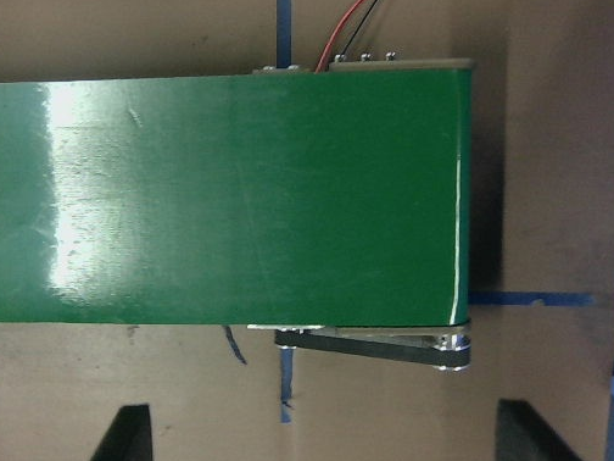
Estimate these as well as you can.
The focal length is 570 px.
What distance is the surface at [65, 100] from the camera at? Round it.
13 inches.
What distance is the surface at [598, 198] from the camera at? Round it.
16 inches.
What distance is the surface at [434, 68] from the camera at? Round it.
13 inches.
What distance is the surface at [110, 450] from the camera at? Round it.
5 inches.
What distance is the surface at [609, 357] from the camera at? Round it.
16 inches.
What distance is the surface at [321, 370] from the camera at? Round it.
17 inches.
